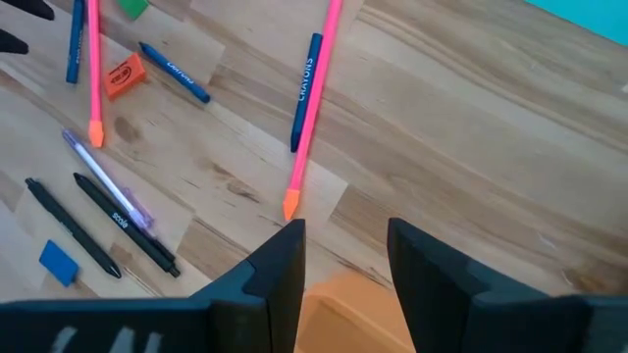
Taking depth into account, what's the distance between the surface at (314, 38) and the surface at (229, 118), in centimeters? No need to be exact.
Around 9 centimeters.

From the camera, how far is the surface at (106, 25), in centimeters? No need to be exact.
Around 30 centimeters.

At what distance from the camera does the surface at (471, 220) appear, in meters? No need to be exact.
Around 0.21 meters.

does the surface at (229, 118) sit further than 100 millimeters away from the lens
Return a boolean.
True

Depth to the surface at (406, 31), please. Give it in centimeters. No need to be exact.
Around 22 centimeters.

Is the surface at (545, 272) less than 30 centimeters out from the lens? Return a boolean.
True

